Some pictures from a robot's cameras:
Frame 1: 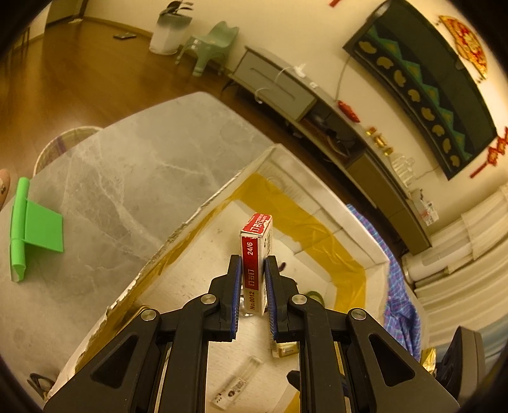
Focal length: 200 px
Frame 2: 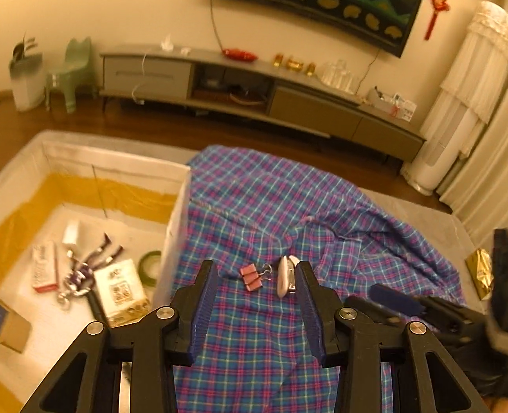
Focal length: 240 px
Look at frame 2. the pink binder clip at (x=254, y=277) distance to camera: 298 millimetres.
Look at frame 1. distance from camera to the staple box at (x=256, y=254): 115 millimetres.
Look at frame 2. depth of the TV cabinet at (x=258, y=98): 1447 millimetres.
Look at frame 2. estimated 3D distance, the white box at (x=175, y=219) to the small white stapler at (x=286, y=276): 161 millimetres.
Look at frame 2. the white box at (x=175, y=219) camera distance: 204 millimetres.
